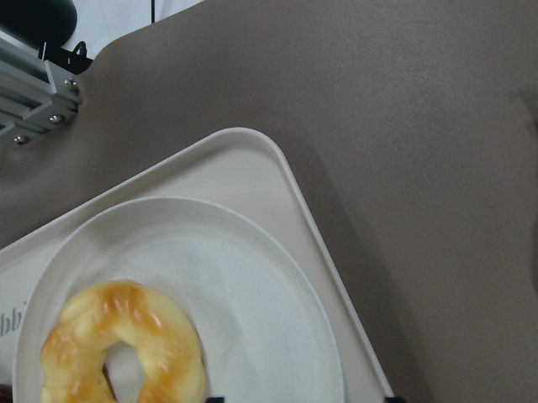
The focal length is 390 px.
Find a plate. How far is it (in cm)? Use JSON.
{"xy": [253, 319], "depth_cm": 21.1}
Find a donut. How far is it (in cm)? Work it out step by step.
Location: (85, 337)
Opposite edges: (45, 341), (199, 341)
Size in pixels = 199 - 45 = 154 px
Actual size ~ 8.3 cm
Distance = focal length * actual size / size in pixels = 390 * 8.3 / 154 = 21.0 cm
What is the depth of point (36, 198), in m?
0.282
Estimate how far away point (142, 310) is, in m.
0.202
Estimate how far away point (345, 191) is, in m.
0.222
